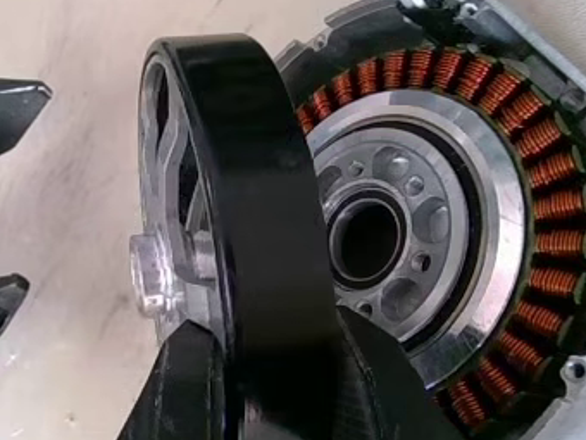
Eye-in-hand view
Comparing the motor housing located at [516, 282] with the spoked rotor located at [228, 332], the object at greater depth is the motor housing.
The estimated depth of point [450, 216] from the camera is 12.3 cm.
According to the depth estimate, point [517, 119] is 11.8 cm from the camera.
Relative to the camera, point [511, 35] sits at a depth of 12.1 cm.
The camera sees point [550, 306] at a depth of 11.0 cm.
